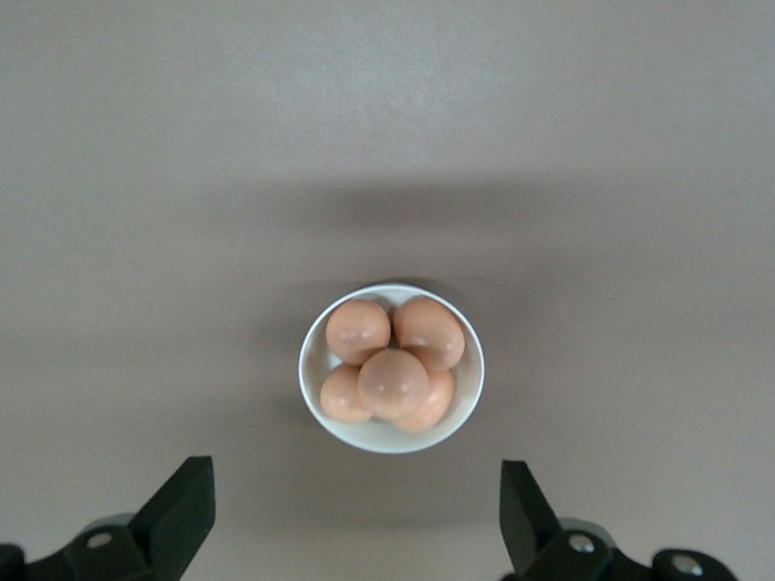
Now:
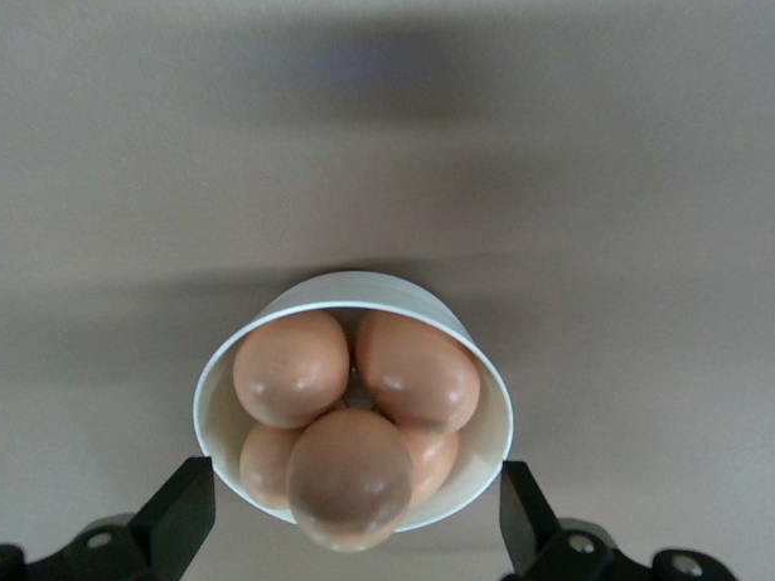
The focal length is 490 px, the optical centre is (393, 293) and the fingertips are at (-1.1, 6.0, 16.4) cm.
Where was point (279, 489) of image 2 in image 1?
[348, 406]
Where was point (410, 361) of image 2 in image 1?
[426, 326]
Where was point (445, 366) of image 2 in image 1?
[446, 328]
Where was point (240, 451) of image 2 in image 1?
[321, 388]
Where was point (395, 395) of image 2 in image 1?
[417, 344]
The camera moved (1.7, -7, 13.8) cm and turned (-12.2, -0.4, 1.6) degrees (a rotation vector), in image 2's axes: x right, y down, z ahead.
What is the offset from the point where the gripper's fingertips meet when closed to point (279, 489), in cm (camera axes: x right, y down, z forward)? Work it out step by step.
In image 1: (348, 406)
Lens distortion: small
Without the rotation = (348, 406) rotated by (12.2, 0.4, -1.6) degrees = (354, 301)
Parallax in y = 301 - 489 = -188 px
Pixels from centre = 301 - 293 = 8 px
Depth = (focal length * move down - pixels from centre * move ahead) / parallax = (490 * (-7) - 8 * 13.8) / (-188) = (-3430 - 110.4) / (-188) = -3540.4 / (-188) = 18.8 cm
Right of the camera = (x - centre x) * depth / focal length = (279 - 393) * 18.8 / 490 = -4.4 cm
Down from the camera = (y - centre y) * depth / focal length = (489 - 293) * 18.8 / 490 = 7.5 cm
Offset = (right, down, depth) - fingertips = (-4.4, 7.5, 18.8) - (-1.1, 6.0, 16.4) = (-3.3, 1.5, 2.4) cm
Between the fingers? no
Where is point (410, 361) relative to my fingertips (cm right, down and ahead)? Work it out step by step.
In image 1: (426, 326)
Lens distortion: small
Without the rotation = (426, 326) rotated by (12.2, 0.4, -1.6) degrees = (429, 220)
Parallax in y = 220 - 361 = -141 px
Pixels from centre = 220 - 293 = -73 px
Depth = (focal length * move down - pixels from centre * move ahead) / parallax = (490 * (-7) - (-73) * 13.8) / (-141) = (-3430 - (-1007.4)) / (-141) = -2422.6 / (-141) = 17.2 cm
Right of the camera = (x - centre x) * depth / focal length = (410 - 393) * 17.2 / 490 = 0.6 cm
Down from the camera = (y - centre y) * depth / focal length = (361 - 293) * 17.2 / 490 = 2.4 cm
Offset = (right, down, depth) - fingertips = (0.6, 2.4, 17.2) - (-1.1, 6.0, 16.4) = (1.7, -3.6, 0.8) cm
Between the fingers? no
